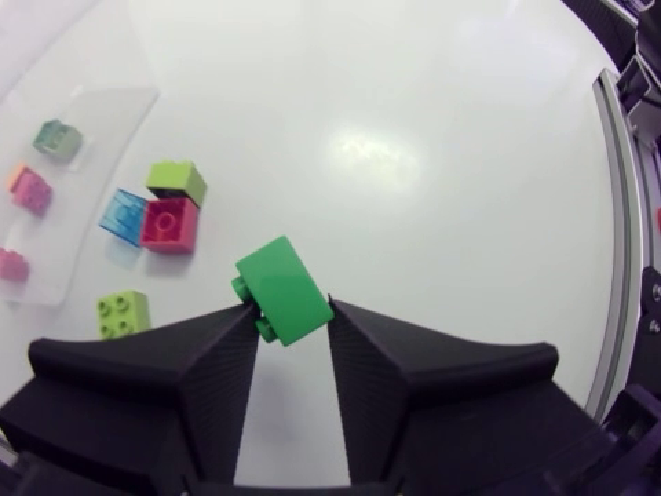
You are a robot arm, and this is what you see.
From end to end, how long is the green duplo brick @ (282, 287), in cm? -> 3.0 centimeters
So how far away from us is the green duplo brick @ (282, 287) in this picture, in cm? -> 9.1 centimeters
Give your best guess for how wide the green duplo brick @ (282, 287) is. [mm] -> 18 millimeters
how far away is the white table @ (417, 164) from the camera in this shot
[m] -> 0.213 meters
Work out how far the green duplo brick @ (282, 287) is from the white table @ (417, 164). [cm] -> 16.6 centimeters
